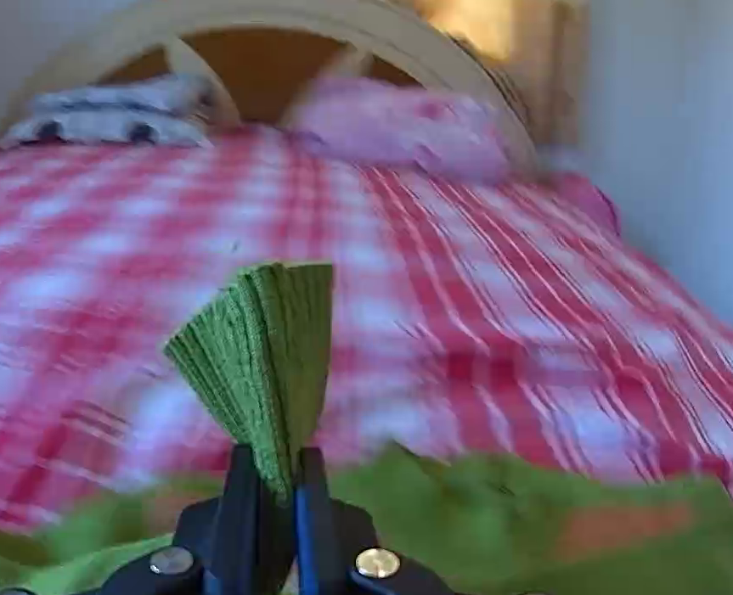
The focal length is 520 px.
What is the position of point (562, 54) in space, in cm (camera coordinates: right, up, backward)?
(74.3, 87.5, -164.9)

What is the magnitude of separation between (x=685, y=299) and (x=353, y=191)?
0.63 meters

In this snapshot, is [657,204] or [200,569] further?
[657,204]

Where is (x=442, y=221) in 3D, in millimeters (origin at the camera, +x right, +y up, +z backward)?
(130, 129, -868)

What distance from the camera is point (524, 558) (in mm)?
241

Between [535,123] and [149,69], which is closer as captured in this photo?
[149,69]

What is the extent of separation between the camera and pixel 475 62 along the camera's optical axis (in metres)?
1.59

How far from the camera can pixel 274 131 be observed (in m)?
1.58

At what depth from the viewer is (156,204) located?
0.75m

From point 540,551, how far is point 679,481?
0.481 feet

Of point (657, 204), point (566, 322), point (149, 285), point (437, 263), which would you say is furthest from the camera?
point (657, 204)

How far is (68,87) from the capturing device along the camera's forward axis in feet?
4.83

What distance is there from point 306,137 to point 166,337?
3.380 feet

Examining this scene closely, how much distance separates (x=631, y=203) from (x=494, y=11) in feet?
3.04

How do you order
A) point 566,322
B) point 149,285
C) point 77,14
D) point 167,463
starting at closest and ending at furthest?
point 167,463, point 149,285, point 566,322, point 77,14

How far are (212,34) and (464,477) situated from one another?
1.62 m

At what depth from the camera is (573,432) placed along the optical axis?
373 millimetres

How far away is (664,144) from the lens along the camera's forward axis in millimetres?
1855

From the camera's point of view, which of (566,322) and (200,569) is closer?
(200,569)

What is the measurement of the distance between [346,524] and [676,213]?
88.05 inches

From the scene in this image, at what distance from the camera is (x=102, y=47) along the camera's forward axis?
4.733 ft

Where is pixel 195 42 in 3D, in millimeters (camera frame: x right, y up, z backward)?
(-522, 846, -1481)

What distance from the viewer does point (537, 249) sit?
2.667 ft
